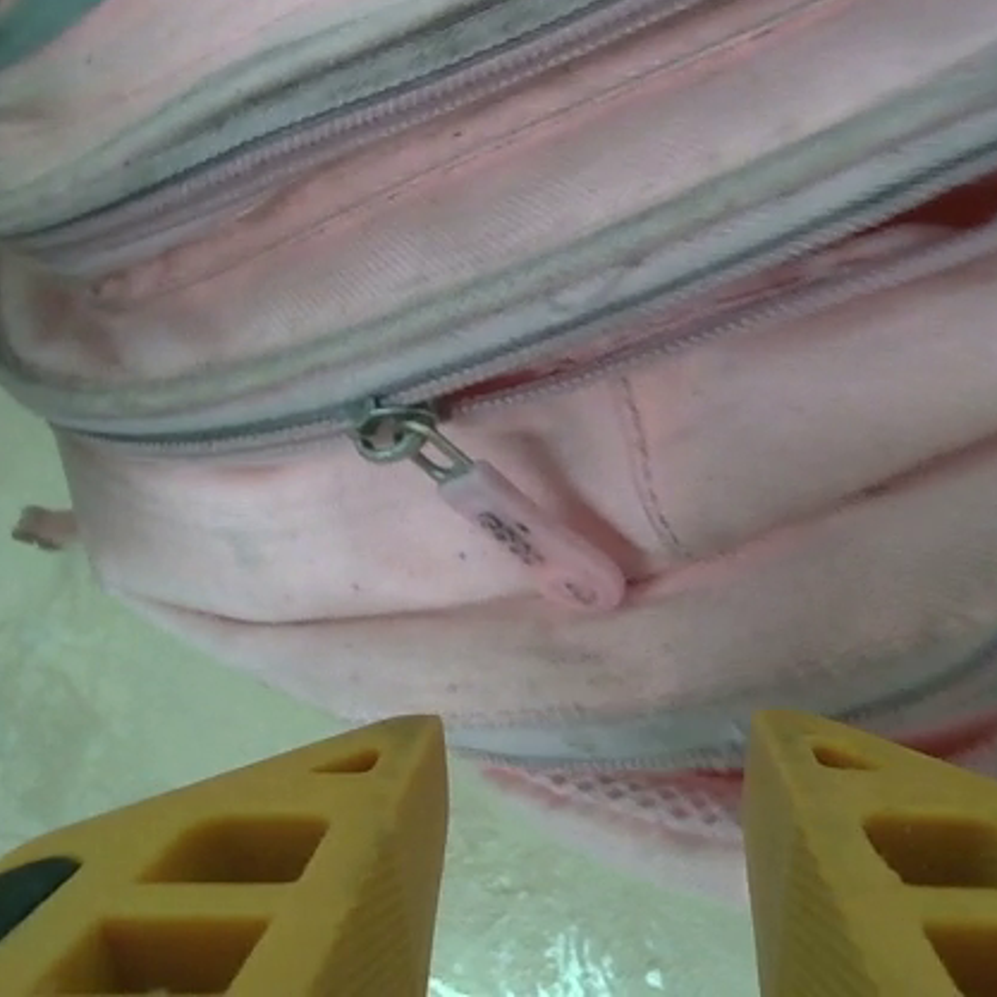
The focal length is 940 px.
The camera sees the zip slider at a depth of 13.5 cm.
To line the gripper up with the zip slider, it needs to move 0.3 cm to the left.
